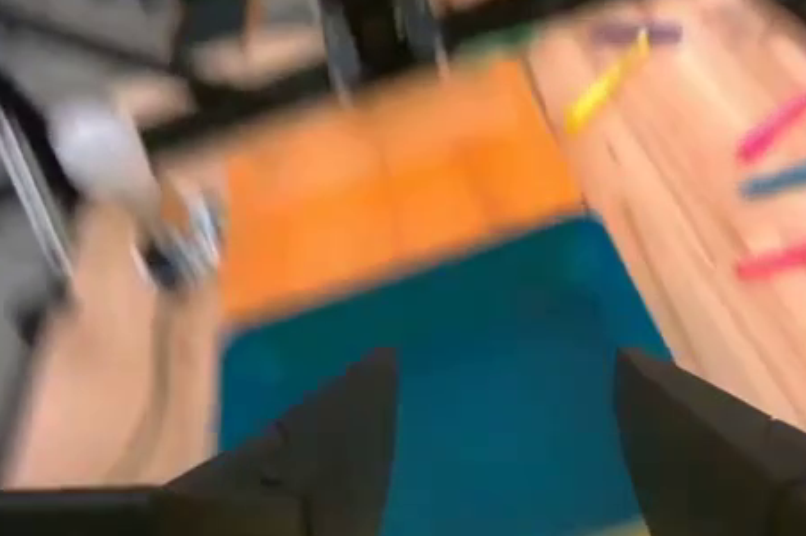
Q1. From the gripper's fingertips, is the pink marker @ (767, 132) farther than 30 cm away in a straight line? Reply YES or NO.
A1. YES

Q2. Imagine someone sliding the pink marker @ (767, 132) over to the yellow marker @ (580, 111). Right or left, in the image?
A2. left

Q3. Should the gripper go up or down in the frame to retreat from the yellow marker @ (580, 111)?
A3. down

